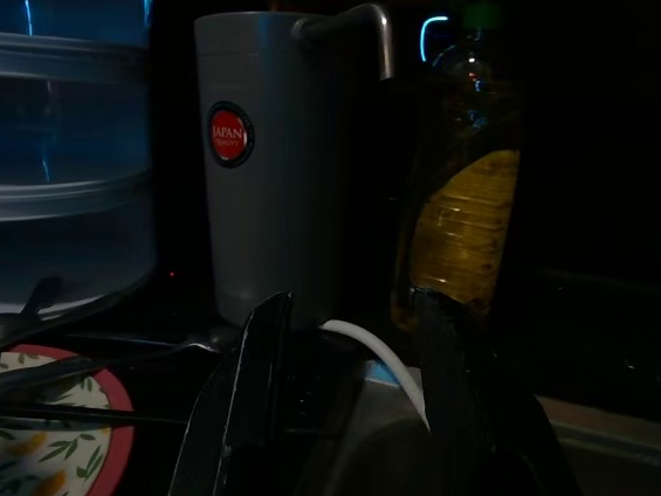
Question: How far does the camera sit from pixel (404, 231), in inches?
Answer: Its depth is about 15.2in.

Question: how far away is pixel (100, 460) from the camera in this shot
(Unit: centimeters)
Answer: That's 22.9cm.

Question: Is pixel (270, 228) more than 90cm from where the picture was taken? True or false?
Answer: false

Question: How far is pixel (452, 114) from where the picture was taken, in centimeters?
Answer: Estimated at 33.9cm.

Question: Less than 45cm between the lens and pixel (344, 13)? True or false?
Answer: true

